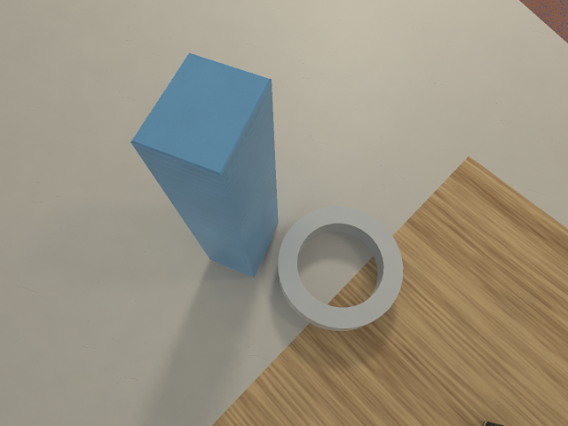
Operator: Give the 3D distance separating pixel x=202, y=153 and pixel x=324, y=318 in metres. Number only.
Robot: 0.199
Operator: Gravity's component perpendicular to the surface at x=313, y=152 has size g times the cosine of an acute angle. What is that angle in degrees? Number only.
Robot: 0
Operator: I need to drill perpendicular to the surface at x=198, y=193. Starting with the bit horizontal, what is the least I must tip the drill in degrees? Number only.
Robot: 0
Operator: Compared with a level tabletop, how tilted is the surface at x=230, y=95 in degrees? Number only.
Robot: 0
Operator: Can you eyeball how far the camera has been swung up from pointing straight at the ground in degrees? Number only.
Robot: 22
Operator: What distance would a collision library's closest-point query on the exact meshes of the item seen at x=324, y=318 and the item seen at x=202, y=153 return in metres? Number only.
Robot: 0.014
